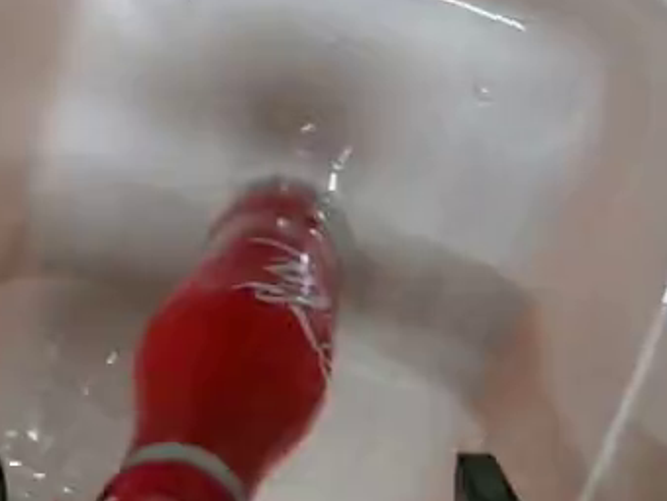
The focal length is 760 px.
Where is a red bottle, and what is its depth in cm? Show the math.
Location: (234, 358)
Edges: (135, 370), (291, 445)
Apparent size = sqrt((291 - 135)^2 + (445 - 370)^2) = 173 px
Physical size ≈ 4.1 cm
Distance = focal length * physical size / apparent size = 760 * 4.1 / 173 = 18.0 cm
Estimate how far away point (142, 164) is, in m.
0.298
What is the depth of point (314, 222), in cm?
27.8
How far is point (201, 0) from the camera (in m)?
0.277
